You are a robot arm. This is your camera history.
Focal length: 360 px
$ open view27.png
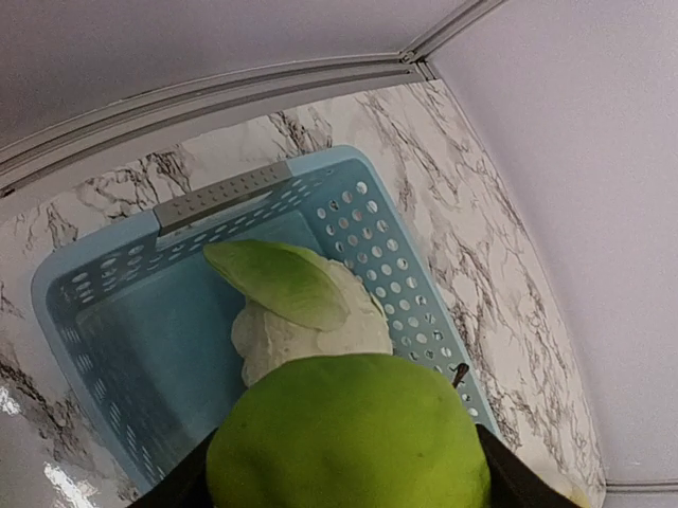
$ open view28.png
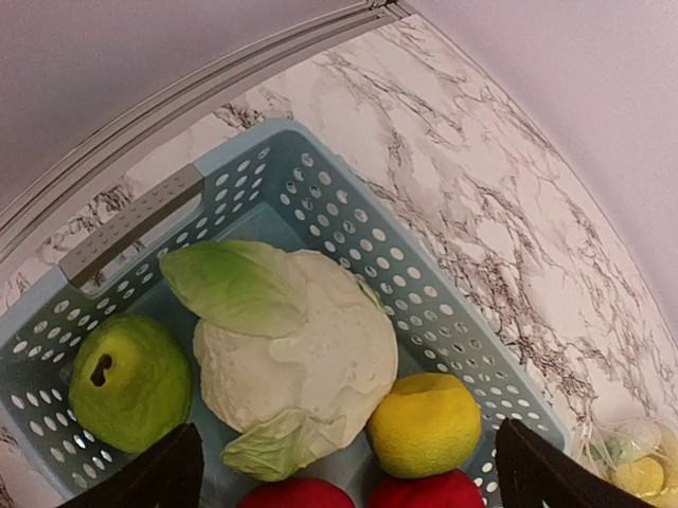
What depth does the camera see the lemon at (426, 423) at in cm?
18.0

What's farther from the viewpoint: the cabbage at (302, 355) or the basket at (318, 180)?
basket

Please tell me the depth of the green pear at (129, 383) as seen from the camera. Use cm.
13.6

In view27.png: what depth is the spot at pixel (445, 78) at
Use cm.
55.3

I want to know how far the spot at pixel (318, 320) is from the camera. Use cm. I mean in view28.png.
16.8

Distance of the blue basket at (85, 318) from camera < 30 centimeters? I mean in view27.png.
Yes.

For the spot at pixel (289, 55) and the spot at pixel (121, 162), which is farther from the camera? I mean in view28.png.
spot at pixel (289, 55)

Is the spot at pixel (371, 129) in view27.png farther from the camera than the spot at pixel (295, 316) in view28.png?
Yes.

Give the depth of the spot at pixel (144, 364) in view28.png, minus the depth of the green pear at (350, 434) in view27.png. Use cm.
8.4

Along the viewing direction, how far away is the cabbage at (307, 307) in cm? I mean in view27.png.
18.1

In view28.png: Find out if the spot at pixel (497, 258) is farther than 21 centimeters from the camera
Yes.

